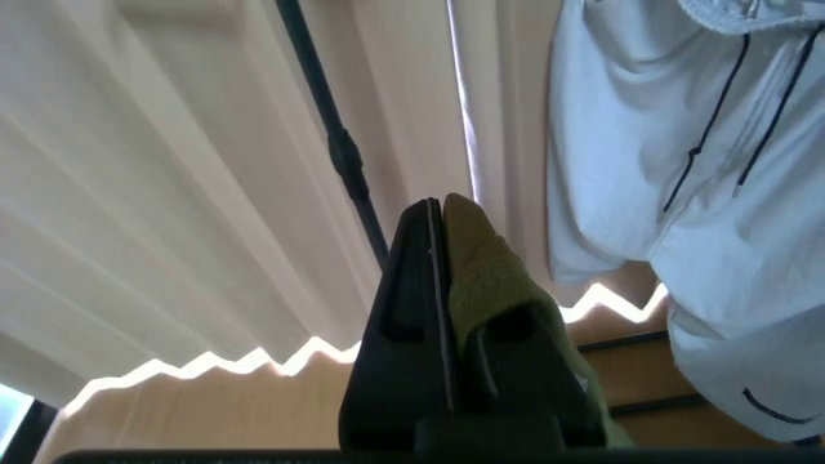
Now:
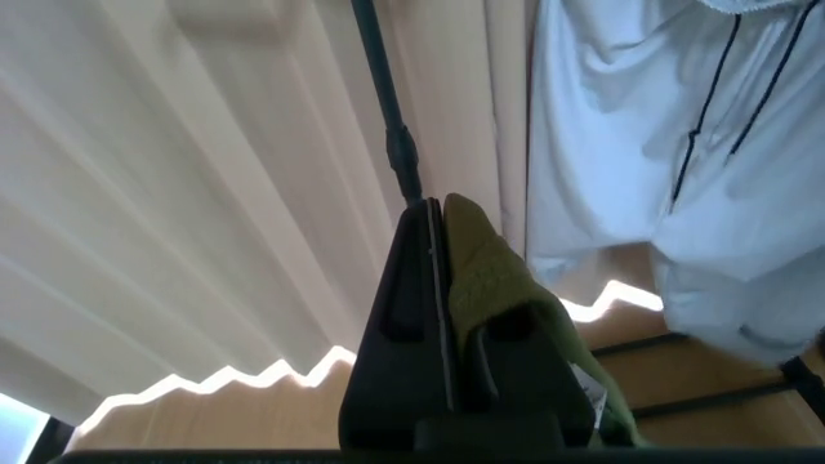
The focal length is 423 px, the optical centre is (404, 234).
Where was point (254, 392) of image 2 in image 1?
[235, 378]
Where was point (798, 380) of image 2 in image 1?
hidden
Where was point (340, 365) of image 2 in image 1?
[319, 356]
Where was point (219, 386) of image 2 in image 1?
[201, 371]
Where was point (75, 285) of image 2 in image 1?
[48, 273]
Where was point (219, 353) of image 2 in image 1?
[199, 340]
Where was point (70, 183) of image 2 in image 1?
[31, 174]
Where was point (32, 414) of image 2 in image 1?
[17, 397]
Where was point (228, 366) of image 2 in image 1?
[208, 352]
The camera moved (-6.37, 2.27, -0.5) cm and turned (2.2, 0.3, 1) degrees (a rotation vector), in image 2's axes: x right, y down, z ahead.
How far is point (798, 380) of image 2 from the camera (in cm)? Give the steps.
In image 1: hidden, so can't triangulate
Depth ≈ 93.9 cm
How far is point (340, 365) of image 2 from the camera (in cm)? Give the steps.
In image 1: (319, 356)
Lens distortion: small
Corrected for the turn = (319, 356) rotated by (-2.2, -0.3, -1) degrees = (318, 375)
Shift in x = 318 - 340 = -22 px
Pixels from centre = 318 - 404 = -86 px
Depth = (focal length · move right - pixels from centre · move ahead) / shift = (423 · (-6.37) - (-86) · (-0.5)) / (-22) = (-2694.51 - 43) / (-22) = -2737.51 / (-22) = 124.4 cm
